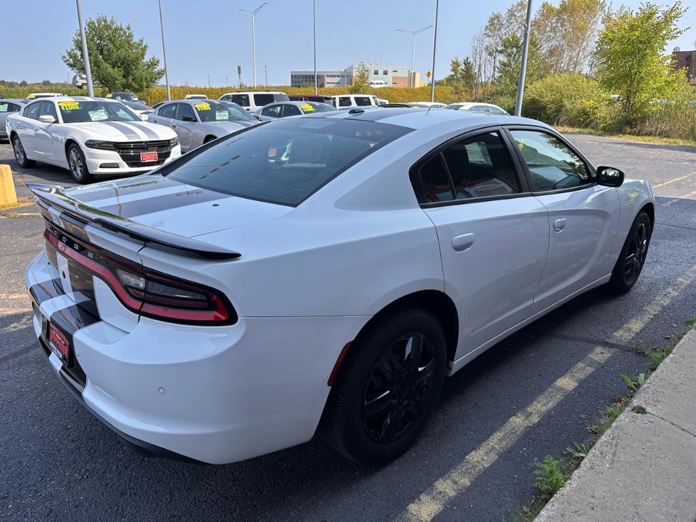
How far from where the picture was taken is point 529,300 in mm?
3170

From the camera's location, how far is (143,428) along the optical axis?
5.97ft

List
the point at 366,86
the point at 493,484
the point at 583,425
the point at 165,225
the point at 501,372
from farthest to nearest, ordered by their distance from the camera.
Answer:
1. the point at 366,86
2. the point at 501,372
3. the point at 583,425
4. the point at 493,484
5. the point at 165,225

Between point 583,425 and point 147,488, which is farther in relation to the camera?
point 583,425

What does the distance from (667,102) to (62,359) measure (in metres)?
28.3

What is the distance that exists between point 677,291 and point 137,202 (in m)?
4.68

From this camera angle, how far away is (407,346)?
93.0 inches

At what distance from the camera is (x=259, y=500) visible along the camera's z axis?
87.7 inches

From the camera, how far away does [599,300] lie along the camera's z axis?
4.55 m

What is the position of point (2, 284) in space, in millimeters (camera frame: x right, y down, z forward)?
(-3077, 209, 4645)

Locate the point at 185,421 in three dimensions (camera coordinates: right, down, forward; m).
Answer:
(-0.56, 0.55, 1.78)

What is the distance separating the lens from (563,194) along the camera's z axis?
3.36 metres

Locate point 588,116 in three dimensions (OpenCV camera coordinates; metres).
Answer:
(13.07, -7.86, 28.38)

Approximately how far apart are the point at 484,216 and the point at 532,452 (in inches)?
46.8

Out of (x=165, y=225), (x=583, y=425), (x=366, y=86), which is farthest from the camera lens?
(x=366, y=86)

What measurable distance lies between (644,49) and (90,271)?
89.7 feet

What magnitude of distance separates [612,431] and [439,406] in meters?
0.90

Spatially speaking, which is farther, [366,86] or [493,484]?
[366,86]

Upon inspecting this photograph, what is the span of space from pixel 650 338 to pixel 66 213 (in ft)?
12.6

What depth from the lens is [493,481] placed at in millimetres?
2357

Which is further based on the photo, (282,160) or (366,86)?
(366,86)

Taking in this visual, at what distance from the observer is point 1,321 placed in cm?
387

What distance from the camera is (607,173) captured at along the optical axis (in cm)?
377
